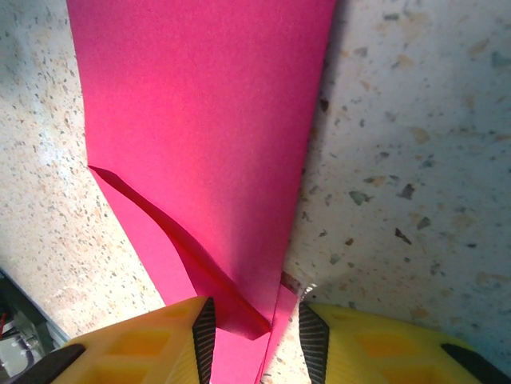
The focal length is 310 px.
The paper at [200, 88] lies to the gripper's left.
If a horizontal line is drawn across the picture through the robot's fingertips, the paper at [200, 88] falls above it.
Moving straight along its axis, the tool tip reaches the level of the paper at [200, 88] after 1.5cm.
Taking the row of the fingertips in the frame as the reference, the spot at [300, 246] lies above it.
